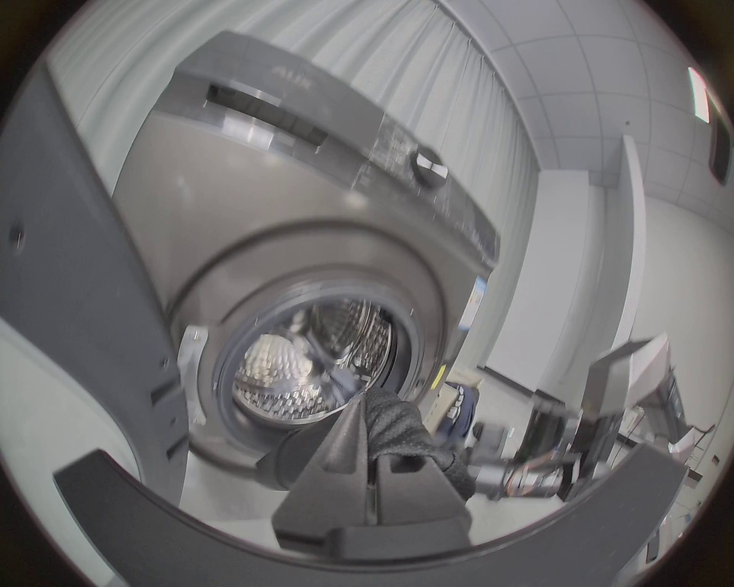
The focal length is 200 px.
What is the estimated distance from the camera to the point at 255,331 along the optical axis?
7.13 inches

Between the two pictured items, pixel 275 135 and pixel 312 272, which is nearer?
pixel 275 135

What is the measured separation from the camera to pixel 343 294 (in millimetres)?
223

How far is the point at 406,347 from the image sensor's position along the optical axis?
13.13 inches

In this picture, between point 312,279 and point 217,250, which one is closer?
point 217,250

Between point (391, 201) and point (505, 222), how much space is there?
187.6 centimetres

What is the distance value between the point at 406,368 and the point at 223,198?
359 millimetres

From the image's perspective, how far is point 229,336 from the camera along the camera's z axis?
171 mm

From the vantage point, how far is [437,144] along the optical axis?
2.810 feet

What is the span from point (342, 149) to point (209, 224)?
5.56 inches

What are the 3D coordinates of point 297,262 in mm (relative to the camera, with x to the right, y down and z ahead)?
(-69, -31, 194)

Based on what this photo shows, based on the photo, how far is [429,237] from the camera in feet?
0.864

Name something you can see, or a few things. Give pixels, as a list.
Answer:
- dark cloth [397,429]

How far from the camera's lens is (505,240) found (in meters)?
1.588

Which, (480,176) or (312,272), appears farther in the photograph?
(480,176)

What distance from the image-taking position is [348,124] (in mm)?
159

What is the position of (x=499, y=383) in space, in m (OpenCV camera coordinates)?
(1.551, 1.060, 1.923)

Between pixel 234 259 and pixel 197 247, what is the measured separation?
3.6 cm
